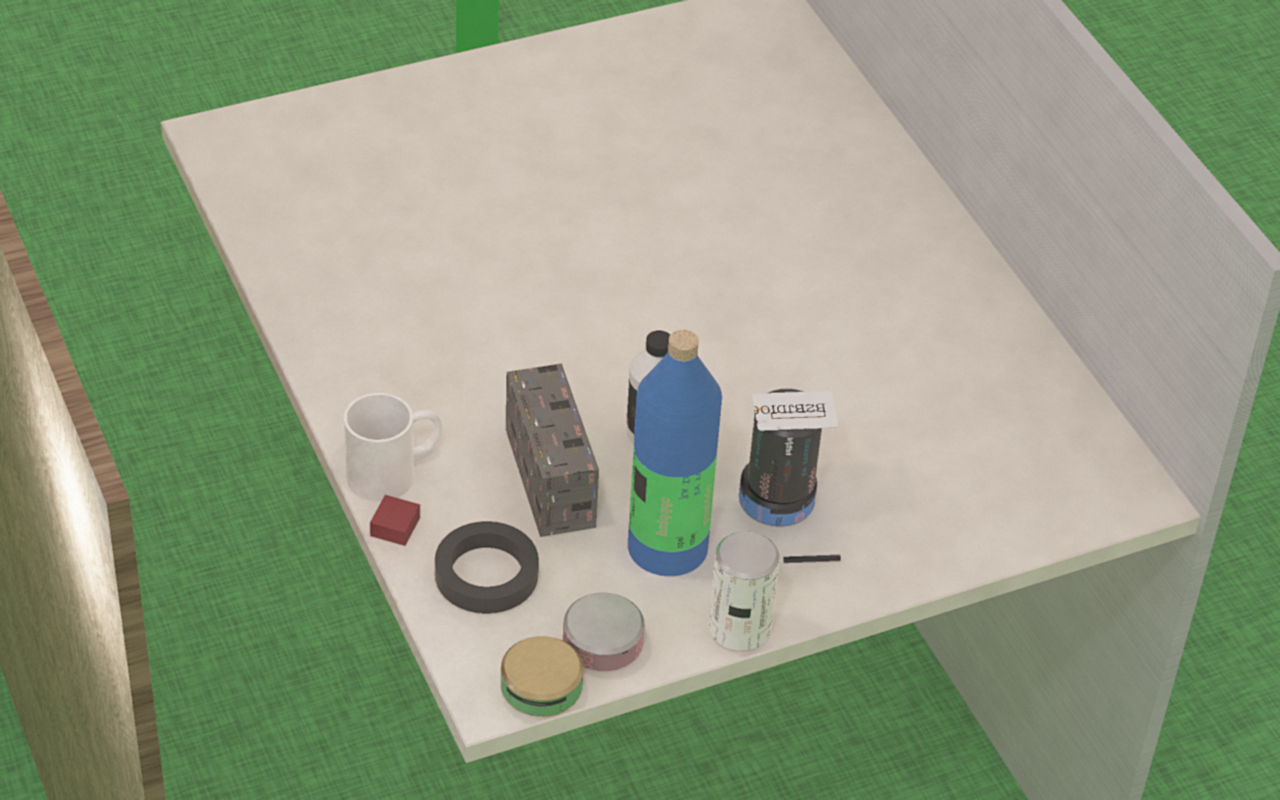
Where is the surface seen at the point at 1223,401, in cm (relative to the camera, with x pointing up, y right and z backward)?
(-0.2, 62.4, -301.7)

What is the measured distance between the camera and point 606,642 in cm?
291.5

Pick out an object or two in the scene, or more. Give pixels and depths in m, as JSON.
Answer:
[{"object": "can", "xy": [783, 461], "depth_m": 3.015}]

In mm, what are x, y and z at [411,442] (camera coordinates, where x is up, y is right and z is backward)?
(-46, -248, -3061)

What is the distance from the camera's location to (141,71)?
4.757 metres

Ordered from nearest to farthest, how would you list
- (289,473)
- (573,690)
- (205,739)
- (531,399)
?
1. (573,690)
2. (531,399)
3. (205,739)
4. (289,473)

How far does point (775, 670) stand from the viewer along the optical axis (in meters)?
3.897

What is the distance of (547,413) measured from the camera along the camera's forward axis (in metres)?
3.064

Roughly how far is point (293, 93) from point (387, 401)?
0.655 m

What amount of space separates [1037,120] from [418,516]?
84.9 centimetres

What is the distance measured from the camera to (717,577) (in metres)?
2.901

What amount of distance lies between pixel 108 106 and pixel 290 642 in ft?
3.976

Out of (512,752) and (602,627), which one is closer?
(602,627)

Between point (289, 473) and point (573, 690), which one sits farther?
point (289, 473)

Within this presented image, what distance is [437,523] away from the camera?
120.82 inches

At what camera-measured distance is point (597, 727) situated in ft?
12.510

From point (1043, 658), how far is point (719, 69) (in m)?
0.864

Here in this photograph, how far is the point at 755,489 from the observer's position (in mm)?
3067
